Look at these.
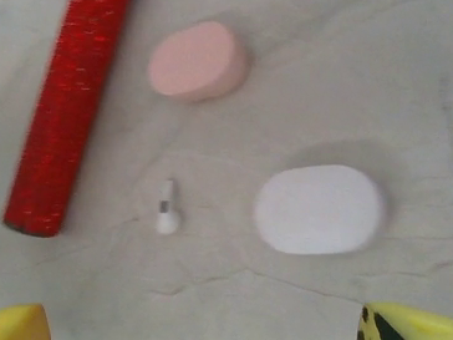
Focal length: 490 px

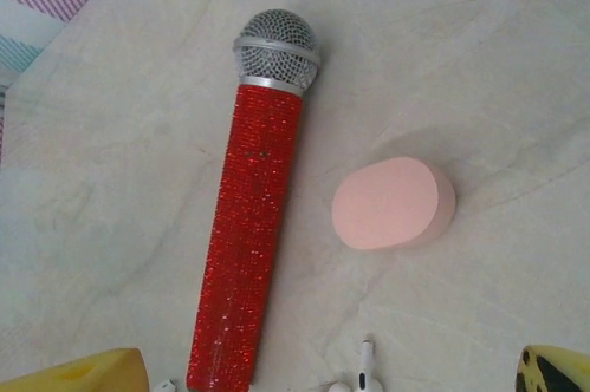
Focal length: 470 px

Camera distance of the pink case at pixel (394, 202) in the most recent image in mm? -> 213 mm.
